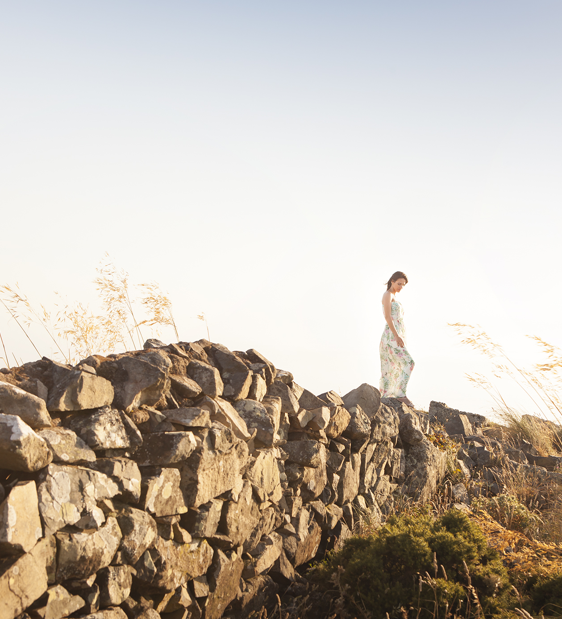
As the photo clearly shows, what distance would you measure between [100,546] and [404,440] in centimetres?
440

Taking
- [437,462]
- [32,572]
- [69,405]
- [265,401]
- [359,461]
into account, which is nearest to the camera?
[32,572]

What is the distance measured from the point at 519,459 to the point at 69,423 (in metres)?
7.46

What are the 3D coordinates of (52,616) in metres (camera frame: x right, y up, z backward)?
(-1.07, -1.45, -2.49)

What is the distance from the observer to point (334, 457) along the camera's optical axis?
16.1ft

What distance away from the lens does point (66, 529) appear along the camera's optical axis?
2.64 m

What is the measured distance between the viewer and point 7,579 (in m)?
2.30

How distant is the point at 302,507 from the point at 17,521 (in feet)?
8.69

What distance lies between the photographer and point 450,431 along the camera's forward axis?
8593 mm

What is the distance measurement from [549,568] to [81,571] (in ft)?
11.5

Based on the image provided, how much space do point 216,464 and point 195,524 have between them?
0.39 meters

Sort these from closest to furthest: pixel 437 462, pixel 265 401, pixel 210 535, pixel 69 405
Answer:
pixel 69 405, pixel 210 535, pixel 265 401, pixel 437 462

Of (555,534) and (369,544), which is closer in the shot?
(369,544)

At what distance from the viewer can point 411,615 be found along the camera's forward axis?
11.2 feet

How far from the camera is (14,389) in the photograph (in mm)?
2692

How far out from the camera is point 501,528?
4.76m

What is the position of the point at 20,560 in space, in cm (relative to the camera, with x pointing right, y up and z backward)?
(-116, -112, -236)

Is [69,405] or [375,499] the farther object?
[375,499]

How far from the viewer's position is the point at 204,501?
11.1 ft

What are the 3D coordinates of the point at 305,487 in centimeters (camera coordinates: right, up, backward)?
(21, -152, -449)

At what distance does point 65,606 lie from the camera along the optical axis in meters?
2.55

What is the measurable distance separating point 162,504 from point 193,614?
0.76 meters

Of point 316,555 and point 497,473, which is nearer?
point 316,555
